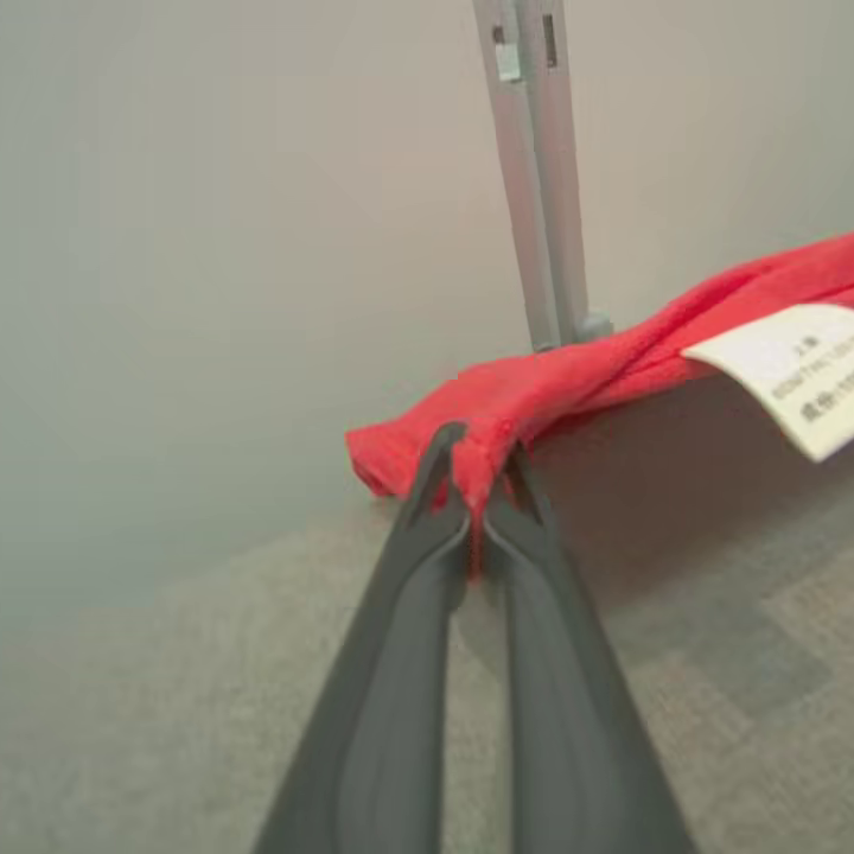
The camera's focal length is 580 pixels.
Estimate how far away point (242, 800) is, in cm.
14.5
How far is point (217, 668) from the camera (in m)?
0.18
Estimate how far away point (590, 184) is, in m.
0.49
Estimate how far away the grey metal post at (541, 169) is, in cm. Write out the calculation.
Real size ≈ 6.4 cm
Opposite edges: (501, 176), (575, 164)
Size in pixels = √((575 - 501)² + (176 - 164)²) = 75 px
Distance = focal length · real size / size in pixels = 580 · 6.4 / 75 = 49.5 cm
